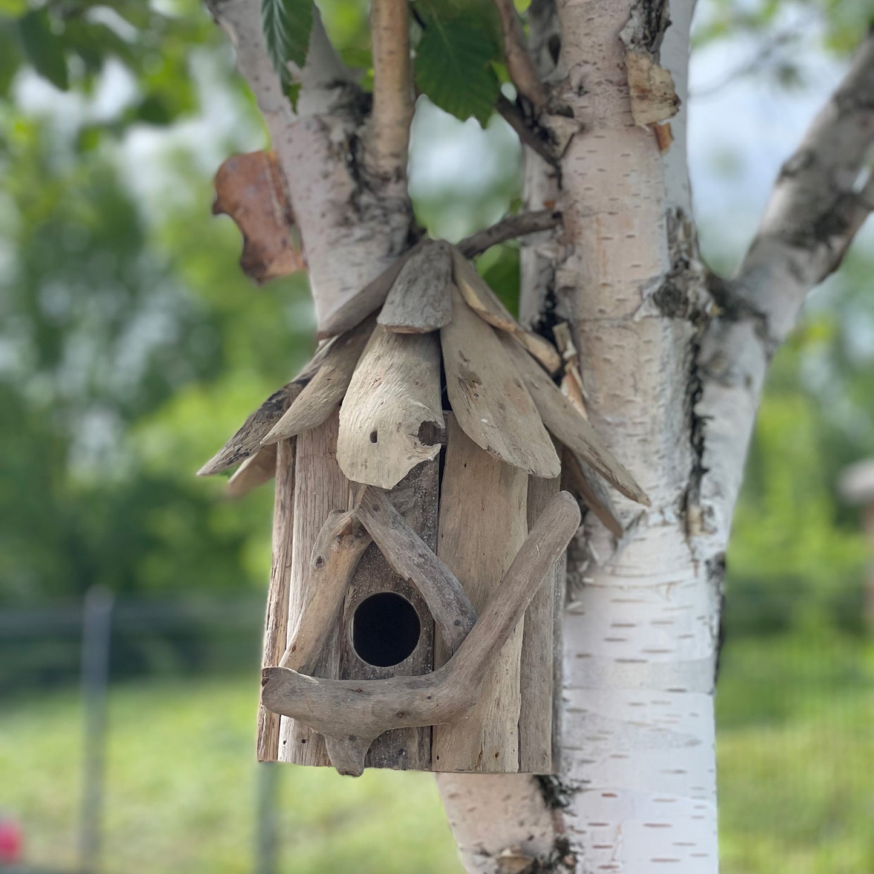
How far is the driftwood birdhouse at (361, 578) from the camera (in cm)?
114.3
